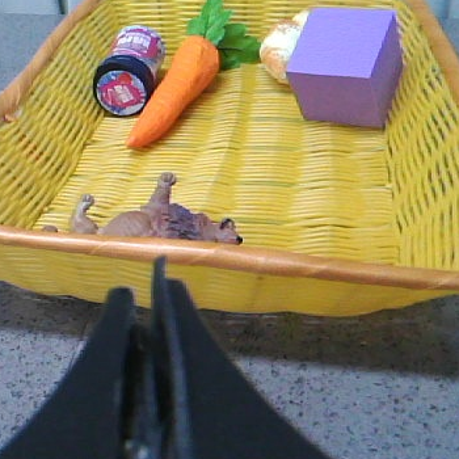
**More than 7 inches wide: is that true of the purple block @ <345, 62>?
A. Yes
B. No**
B. No

